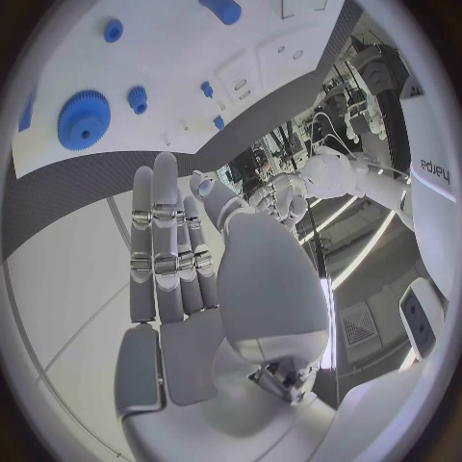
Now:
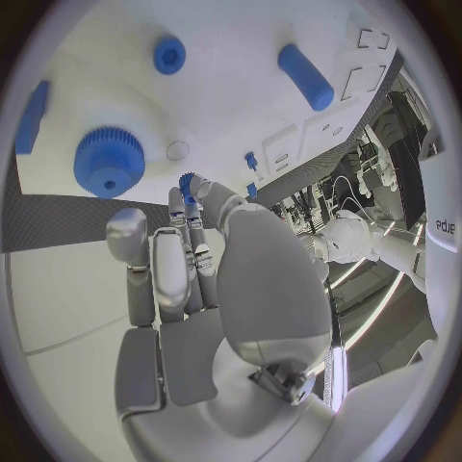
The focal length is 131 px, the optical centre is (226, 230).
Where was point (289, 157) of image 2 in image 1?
[248, 83]
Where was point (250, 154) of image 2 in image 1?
[205, 84]
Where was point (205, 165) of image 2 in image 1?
[163, 101]
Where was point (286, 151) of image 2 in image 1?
[243, 76]
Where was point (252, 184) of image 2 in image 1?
[218, 117]
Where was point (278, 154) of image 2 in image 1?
[235, 80]
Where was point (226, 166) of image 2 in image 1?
[184, 99]
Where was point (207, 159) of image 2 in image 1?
[164, 96]
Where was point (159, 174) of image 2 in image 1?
[124, 119]
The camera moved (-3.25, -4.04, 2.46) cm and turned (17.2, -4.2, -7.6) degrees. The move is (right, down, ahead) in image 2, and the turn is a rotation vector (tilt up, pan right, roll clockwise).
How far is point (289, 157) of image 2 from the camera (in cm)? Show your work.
Same point in image 1: (248, 83)
Lens distortion: too large to triangulate
Depth ≈ 20.9 cm
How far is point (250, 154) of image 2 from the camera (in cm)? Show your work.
Same point in image 1: (205, 84)
Lens distortion: too large to triangulate
Depth ≈ 16.7 cm
